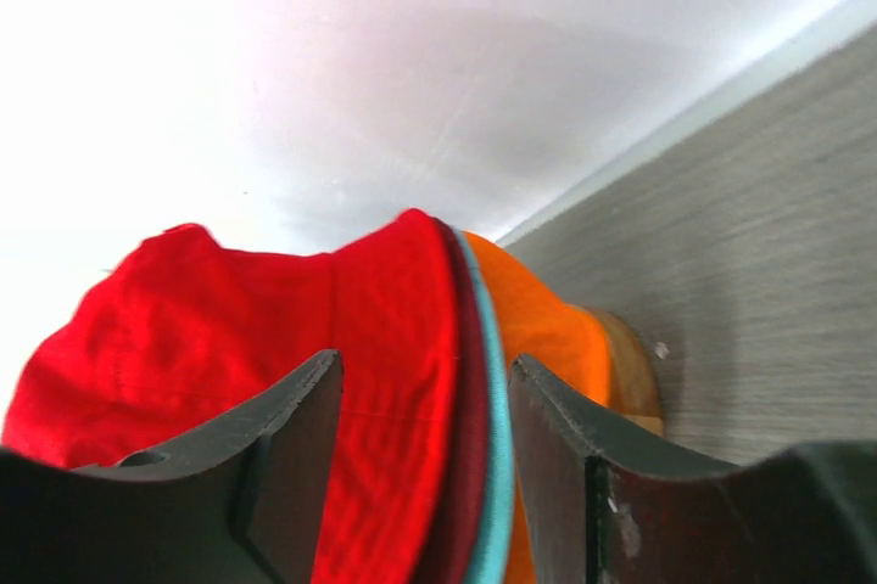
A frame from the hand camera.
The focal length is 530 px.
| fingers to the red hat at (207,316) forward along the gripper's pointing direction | 3cm |
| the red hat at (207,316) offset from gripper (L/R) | left: 8cm |
